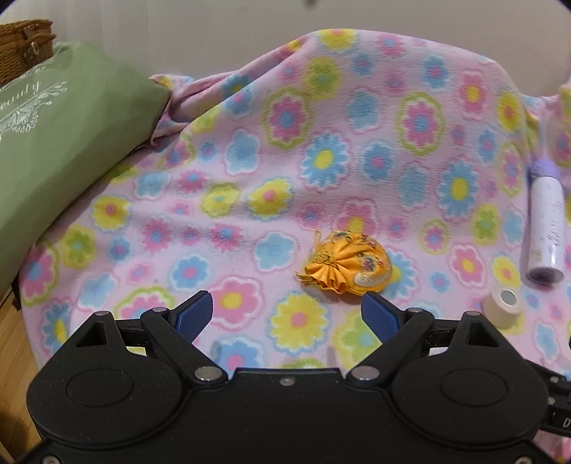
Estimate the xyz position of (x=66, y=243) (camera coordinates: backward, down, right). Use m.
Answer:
(-0.233, 0.012, -0.262)

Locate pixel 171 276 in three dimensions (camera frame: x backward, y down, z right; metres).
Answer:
(-0.268, 0.047, -0.128)

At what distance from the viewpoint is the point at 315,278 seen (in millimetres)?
238

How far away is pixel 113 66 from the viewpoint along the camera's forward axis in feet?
0.992

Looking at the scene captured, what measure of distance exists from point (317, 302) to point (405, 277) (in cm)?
10.9

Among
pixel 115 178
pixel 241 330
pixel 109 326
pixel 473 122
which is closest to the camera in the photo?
pixel 109 326

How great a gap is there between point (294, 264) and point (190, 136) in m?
0.246

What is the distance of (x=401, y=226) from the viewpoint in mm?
324

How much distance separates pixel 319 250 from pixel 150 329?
19.6 centimetres

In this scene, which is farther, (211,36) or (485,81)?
(211,36)

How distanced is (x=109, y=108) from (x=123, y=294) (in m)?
0.247

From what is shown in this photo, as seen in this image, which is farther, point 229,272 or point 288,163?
point 288,163

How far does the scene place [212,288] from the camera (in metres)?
0.265

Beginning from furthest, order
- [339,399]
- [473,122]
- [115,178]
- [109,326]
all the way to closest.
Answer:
[115,178] → [473,122] → [109,326] → [339,399]

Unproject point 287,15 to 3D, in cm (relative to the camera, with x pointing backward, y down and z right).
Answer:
(-29.4, -31.9, -0.2)

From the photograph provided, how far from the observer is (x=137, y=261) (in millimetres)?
277

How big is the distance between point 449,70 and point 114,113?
1.490 feet

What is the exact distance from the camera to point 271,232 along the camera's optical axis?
322 millimetres

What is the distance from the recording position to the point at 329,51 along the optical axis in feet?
0.912

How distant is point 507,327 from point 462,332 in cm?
22.7

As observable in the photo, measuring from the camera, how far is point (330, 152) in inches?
12.84

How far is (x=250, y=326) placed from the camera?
0.231 metres
